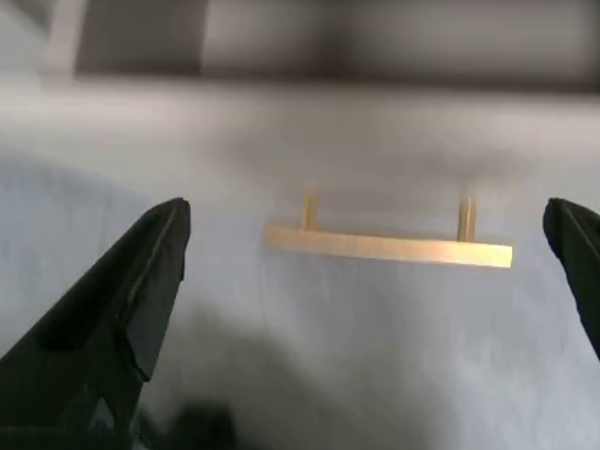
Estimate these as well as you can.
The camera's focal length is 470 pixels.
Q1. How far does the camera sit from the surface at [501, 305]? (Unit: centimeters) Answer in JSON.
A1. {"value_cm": 63.8}

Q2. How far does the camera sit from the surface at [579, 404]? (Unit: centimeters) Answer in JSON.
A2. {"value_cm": 59.4}

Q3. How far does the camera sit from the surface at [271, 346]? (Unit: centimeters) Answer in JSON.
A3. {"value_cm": 71.0}

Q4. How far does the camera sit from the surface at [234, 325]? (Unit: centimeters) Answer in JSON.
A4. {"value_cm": 73.0}

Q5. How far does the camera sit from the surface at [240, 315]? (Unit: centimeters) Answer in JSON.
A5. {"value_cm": 73.1}

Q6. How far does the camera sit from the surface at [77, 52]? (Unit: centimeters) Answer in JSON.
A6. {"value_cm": 26.9}

